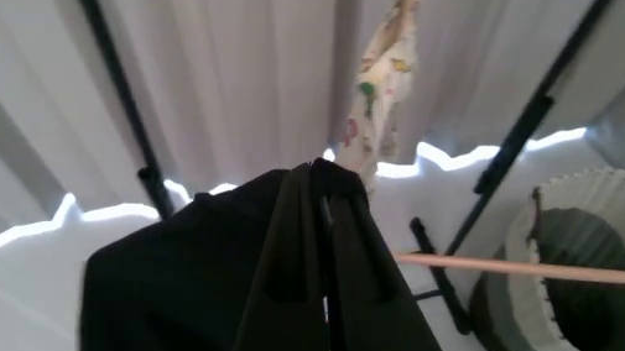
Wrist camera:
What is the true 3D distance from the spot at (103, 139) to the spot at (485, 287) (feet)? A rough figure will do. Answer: 4
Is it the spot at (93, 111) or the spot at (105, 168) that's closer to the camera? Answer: spot at (93, 111)
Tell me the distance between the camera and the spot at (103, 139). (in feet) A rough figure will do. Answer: 4
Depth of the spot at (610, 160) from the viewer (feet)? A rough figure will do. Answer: 6
